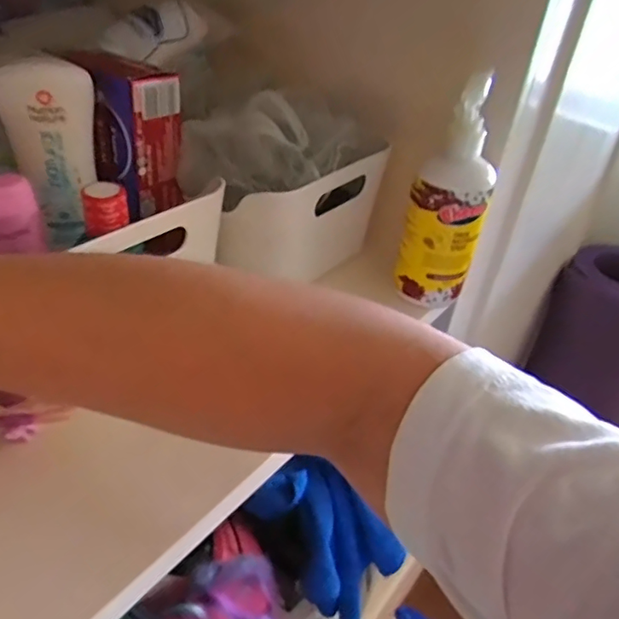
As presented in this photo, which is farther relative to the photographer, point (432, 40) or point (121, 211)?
point (432, 40)

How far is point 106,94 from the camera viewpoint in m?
0.359

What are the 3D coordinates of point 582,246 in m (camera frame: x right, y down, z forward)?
(0.461, -0.106, 0.949)

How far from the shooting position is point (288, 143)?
400 millimetres

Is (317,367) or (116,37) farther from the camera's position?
(116,37)

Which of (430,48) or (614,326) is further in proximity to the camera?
(614,326)

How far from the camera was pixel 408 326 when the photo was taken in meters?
0.243

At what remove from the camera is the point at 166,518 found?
30.4 centimetres

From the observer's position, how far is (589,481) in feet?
0.648

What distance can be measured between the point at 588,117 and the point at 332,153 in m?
1.590

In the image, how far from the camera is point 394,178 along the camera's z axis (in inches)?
19.97

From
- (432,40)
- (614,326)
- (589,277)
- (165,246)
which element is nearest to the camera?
(165,246)

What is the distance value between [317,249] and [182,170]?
0.117m

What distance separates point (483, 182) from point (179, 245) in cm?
22.6

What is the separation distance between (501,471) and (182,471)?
18.1 centimetres

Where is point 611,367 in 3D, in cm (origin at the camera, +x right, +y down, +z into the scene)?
(58.9, 11.4, 109.6)

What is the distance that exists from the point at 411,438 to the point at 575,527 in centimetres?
6.2

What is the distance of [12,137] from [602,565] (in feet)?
1.241

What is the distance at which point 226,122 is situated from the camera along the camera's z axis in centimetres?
38.8

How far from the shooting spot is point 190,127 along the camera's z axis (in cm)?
39.0

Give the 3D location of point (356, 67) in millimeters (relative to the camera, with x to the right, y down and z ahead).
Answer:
(54, -278, 647)

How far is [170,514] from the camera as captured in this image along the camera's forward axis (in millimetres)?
305

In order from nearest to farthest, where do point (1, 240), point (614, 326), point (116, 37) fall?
point (1, 240) → point (116, 37) → point (614, 326)
